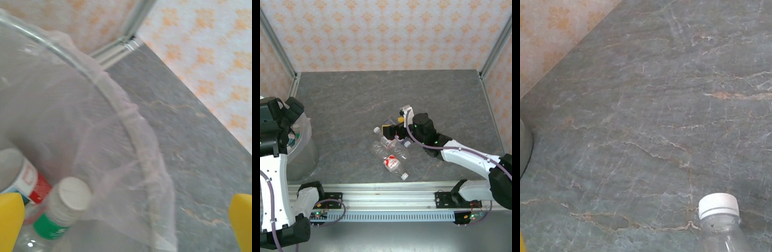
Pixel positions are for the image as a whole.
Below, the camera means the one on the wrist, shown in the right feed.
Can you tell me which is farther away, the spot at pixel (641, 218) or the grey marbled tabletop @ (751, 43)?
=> The grey marbled tabletop @ (751, 43).
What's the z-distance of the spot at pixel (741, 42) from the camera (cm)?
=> 41.3 centimeters.
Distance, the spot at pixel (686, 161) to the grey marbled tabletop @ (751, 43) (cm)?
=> 19.2 centimeters.
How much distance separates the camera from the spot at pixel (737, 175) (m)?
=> 0.294 meters.
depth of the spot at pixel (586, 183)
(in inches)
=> 15.1 inches.
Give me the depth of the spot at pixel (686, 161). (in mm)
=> 333 millimeters.
